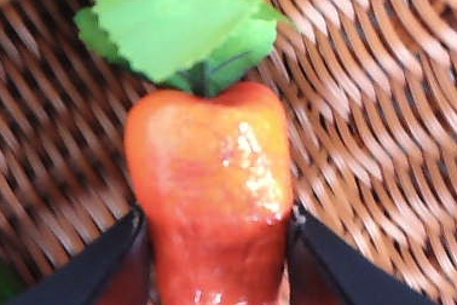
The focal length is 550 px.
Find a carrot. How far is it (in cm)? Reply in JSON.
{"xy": [210, 217], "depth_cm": 11.0}
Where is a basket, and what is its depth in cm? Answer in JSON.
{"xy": [450, 121], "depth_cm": 13.3}
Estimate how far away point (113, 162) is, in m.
0.156
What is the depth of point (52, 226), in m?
0.153
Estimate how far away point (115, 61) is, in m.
0.114
